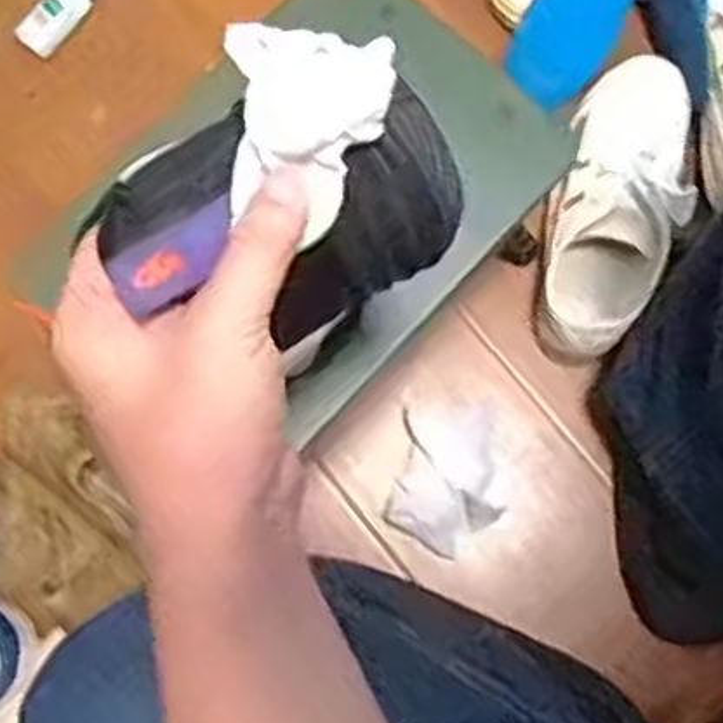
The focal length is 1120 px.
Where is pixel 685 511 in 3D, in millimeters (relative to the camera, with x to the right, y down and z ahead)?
(223, 101, 780)

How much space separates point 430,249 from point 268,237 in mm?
64

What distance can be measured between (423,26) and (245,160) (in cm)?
34.9

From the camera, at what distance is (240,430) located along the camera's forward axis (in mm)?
368

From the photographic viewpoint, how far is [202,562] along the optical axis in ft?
1.19

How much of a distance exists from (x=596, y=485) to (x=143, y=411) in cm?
58.3

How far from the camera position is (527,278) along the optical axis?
3.082ft

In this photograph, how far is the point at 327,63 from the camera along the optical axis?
36.5 centimetres

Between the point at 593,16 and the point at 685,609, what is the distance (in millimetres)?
484

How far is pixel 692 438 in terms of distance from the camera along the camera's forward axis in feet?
2.38

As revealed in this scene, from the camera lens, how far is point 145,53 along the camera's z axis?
946mm

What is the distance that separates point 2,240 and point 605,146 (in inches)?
19.50

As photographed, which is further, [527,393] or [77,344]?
[527,393]

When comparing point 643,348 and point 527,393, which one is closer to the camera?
point 643,348

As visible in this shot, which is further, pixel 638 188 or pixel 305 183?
pixel 638 188

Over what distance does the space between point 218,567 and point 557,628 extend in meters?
0.55

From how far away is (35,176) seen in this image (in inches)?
36.07

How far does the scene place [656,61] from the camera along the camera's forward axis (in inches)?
35.40

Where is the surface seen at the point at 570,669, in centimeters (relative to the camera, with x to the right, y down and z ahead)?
(15.2, 22.1, 83.8)

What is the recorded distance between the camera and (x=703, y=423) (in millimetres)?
705

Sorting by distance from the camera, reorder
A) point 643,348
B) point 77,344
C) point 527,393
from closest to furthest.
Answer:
point 77,344 → point 643,348 → point 527,393

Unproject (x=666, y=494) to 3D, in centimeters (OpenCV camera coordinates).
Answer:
(21.4, 9.1, 79.4)

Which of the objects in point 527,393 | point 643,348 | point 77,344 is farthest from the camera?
point 527,393
